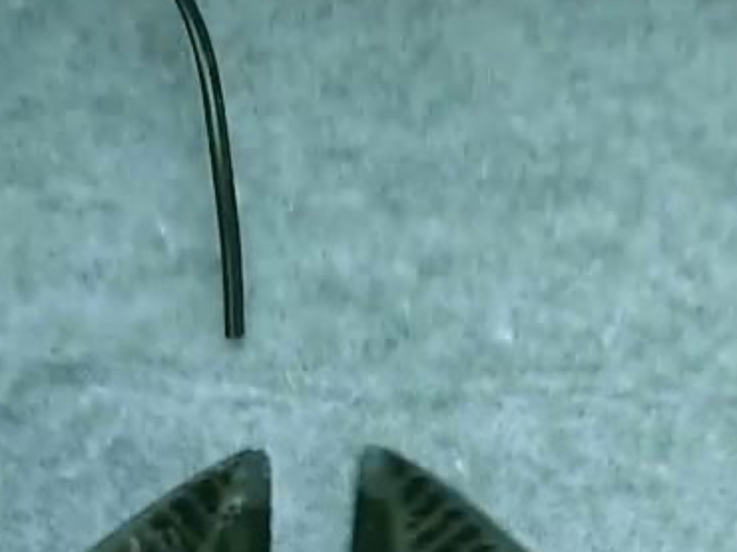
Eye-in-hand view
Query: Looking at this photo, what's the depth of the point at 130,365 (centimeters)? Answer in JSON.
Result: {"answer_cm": 22.0}
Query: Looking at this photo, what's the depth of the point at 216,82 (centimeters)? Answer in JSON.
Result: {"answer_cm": 22.5}
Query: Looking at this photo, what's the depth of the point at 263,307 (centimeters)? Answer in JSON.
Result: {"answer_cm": 22.3}
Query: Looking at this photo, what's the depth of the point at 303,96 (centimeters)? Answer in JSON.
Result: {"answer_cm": 23.7}
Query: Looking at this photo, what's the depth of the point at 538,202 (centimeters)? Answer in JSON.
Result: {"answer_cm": 22.5}
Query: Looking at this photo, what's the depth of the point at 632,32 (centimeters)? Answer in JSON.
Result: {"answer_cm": 23.5}
